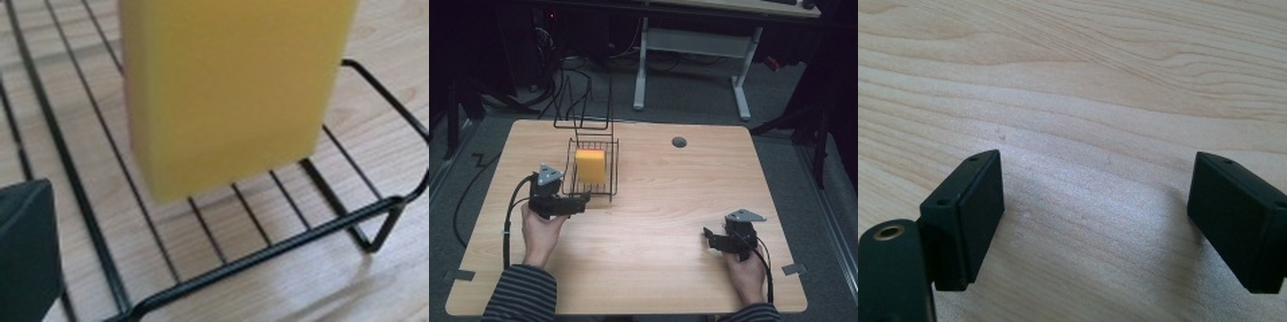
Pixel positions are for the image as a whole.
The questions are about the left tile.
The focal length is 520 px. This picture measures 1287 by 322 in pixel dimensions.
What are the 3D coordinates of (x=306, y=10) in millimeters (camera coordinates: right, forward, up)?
(27, 148, 43)

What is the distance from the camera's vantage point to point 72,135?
10.12 inches

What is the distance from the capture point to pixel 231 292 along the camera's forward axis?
21.0 cm

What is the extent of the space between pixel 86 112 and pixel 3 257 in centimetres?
19.9

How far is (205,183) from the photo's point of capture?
7.64 inches

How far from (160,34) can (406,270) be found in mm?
150

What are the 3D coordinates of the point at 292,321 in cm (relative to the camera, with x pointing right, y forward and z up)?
(3.1, 20.3, -6.4)

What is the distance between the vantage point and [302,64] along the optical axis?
0.163 meters

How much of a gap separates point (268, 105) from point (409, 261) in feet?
0.343

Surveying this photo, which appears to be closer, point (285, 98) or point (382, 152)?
point (285, 98)

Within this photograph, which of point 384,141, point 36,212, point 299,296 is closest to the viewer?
point 36,212

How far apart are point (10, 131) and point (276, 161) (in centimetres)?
13.8

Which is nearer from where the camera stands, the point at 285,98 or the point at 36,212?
the point at 36,212

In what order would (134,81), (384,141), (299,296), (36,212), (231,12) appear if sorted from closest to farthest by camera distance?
(36,212) → (231,12) → (134,81) → (299,296) → (384,141)

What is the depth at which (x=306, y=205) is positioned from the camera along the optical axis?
0.239 meters

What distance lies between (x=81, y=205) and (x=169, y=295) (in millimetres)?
87

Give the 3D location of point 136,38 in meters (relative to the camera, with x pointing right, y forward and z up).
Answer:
(-0.022, 0.148, 0.034)

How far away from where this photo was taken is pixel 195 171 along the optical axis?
0.187 m

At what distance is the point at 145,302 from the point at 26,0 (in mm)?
237

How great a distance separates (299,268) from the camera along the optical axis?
0.218m

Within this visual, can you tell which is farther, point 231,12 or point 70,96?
point 70,96

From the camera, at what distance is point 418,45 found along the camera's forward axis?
0.320 metres

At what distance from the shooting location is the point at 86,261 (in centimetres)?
21.5
